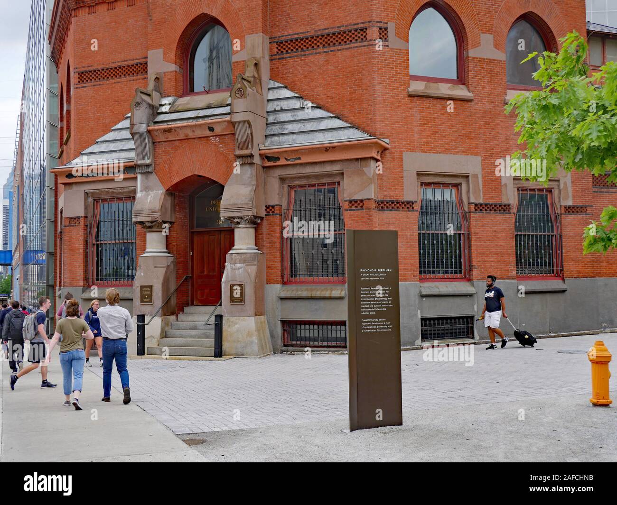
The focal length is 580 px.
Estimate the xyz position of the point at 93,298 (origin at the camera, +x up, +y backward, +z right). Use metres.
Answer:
(-1.42, -17.77, -6.55)

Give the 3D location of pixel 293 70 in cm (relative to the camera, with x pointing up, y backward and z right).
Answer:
(505, -1619, -41)

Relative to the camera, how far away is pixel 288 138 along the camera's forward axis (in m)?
15.4

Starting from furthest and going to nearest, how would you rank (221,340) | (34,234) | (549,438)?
(34,234)
(221,340)
(549,438)

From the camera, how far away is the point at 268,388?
33.7 ft

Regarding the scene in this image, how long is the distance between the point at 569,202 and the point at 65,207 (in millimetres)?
15148

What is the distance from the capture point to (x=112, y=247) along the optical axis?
18.1m

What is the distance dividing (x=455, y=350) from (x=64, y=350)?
9.38 m

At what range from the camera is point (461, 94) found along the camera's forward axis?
15766mm

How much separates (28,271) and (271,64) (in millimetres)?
35744

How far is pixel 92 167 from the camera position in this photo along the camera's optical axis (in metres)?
17.7

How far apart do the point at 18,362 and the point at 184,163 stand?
21.8 feet

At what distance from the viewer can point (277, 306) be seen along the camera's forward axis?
50.6ft

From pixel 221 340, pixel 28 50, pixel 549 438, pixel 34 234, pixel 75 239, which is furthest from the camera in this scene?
pixel 28 50

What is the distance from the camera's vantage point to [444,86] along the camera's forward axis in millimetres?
15820

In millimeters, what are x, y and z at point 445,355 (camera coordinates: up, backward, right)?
(-2461, -13953, 3283)

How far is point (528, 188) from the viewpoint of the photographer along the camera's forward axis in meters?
16.6

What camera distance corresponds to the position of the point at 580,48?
7977 millimetres

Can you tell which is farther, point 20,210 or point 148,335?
point 20,210

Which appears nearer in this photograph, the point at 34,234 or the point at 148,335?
the point at 148,335

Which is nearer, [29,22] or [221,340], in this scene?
[221,340]

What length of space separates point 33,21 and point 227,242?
42.8m

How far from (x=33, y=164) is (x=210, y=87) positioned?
29679 millimetres
